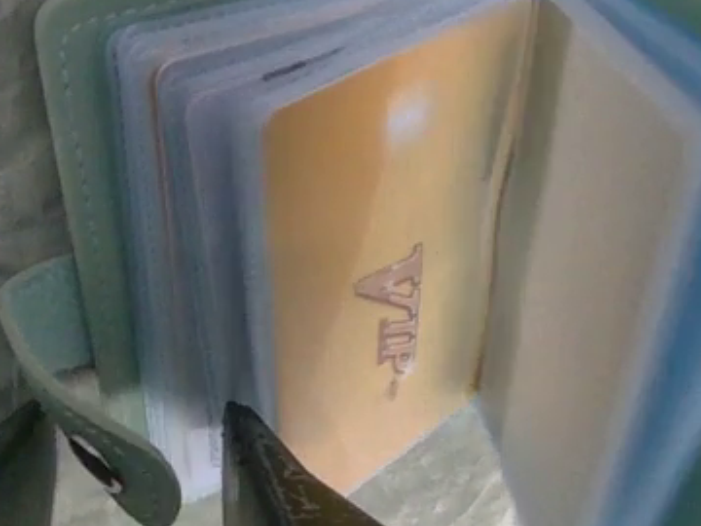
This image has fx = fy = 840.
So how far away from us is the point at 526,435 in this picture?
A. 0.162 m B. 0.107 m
A
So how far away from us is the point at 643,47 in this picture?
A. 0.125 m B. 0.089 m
A
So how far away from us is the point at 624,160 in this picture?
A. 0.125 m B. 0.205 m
A
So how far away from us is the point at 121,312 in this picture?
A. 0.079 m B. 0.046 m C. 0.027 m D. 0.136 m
D
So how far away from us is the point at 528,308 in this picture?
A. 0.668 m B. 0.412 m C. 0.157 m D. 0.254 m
C
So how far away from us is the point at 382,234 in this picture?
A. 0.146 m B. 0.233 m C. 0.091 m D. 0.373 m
A
